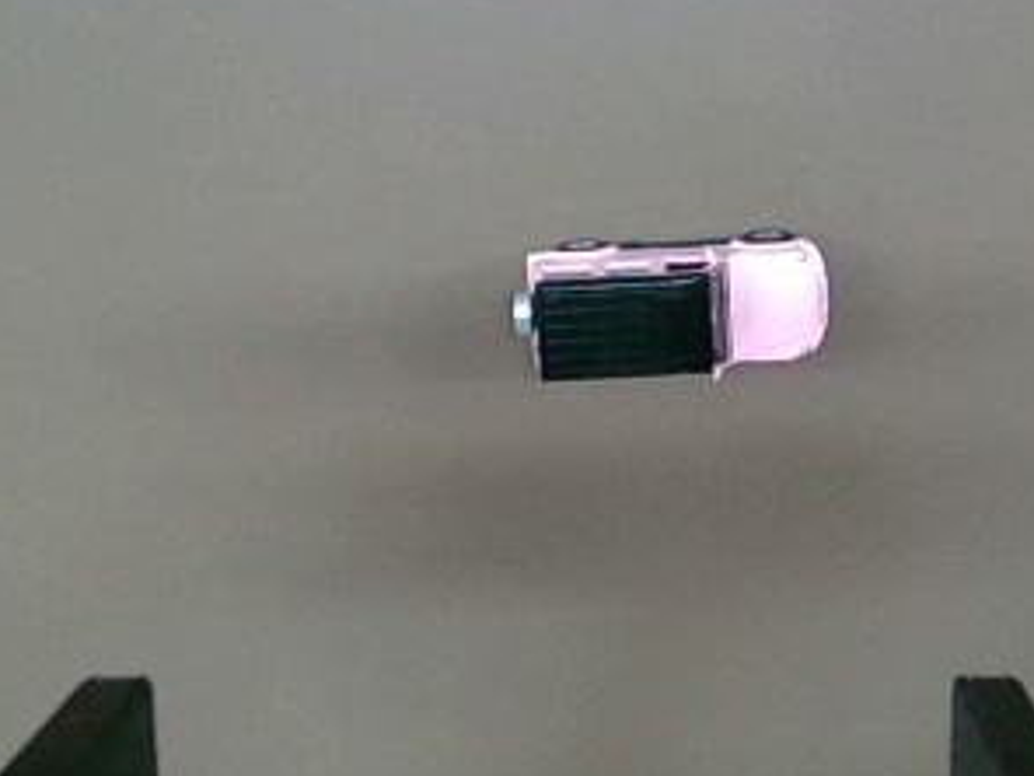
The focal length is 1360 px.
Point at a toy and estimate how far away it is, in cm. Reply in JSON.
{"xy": [714, 302], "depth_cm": 54.4}
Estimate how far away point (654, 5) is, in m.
0.569
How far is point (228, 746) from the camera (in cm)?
62.9
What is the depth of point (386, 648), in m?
0.620
